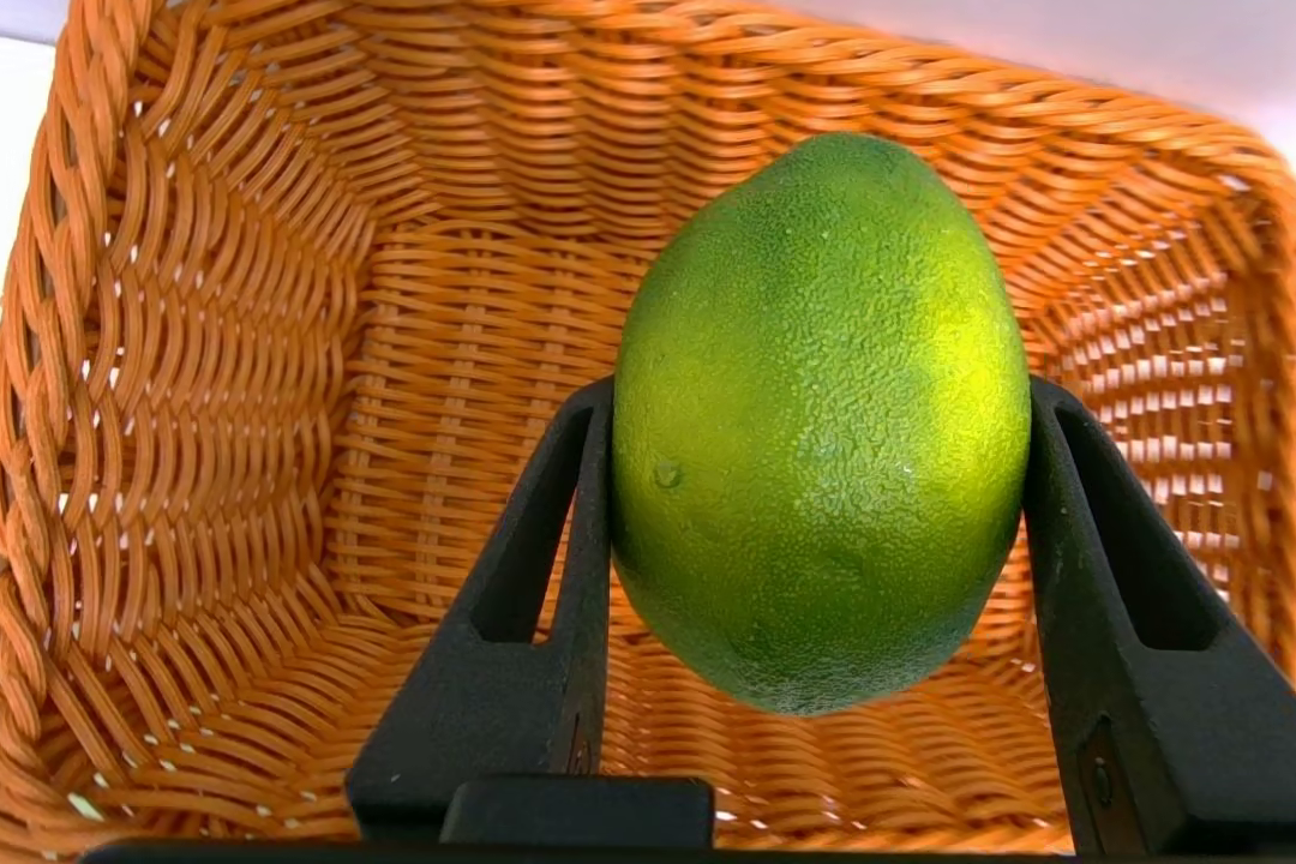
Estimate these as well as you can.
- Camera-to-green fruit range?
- 3.7 inches.
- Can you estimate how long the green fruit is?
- 3.3 inches.
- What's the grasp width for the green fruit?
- 2.3 inches.
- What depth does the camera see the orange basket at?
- 8.6 inches.
